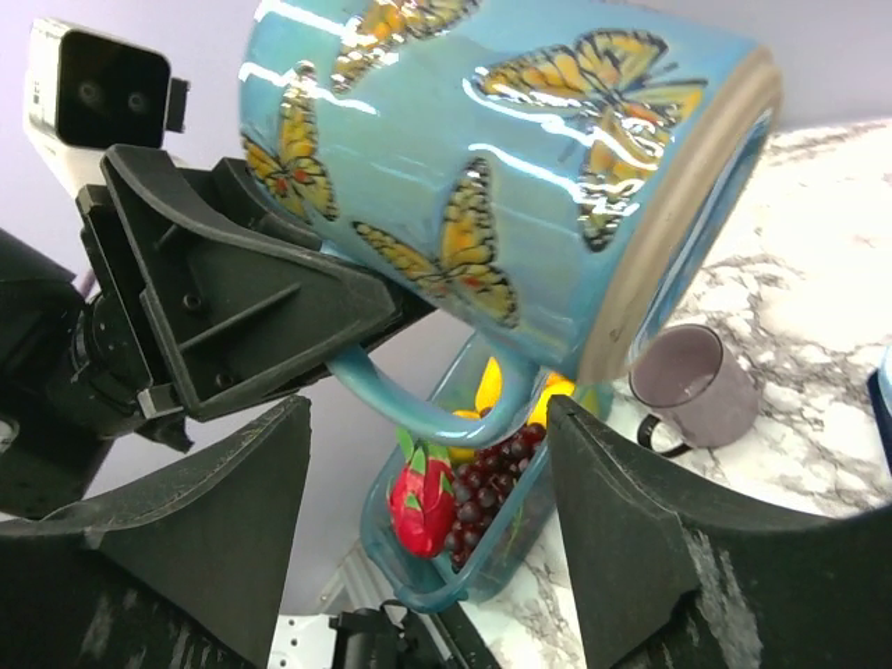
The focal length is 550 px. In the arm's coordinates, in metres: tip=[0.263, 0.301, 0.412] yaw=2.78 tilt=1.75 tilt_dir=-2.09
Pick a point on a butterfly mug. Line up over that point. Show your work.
Butterfly mug: pixel (540, 166)
Going straight down, the gripper lands at: (470, 443)
Error right in the image ≈ 0.063 m
Error up in the image ≈ -0.009 m (measured in the arm's xy plane; from this camera angle, the point appears above the landing spot)
Image right, in the arm's axes = (cos(yaw), sin(yaw)) = (cos(2.78), sin(2.78)) = (-0.935, 0.354)
Image up, in the arm's axes = (-sin(yaw), cos(yaw)) = (-0.354, -0.935)
Move = error right · image right + error up · image up = 0.063 · (-0.935, 0.354) + (-0.009) · (-0.354, -0.935) = (-0.056, 0.031) m
Goal = tip + move = (0.263, 0.301) + (-0.056, 0.031) = (0.207, 0.332) m
Distance to move = √((-0.056)² + 0.031²) = 0.064 m
Lined up before moving (within 0.02 m)? 0.064 ≥ 0.02, so no
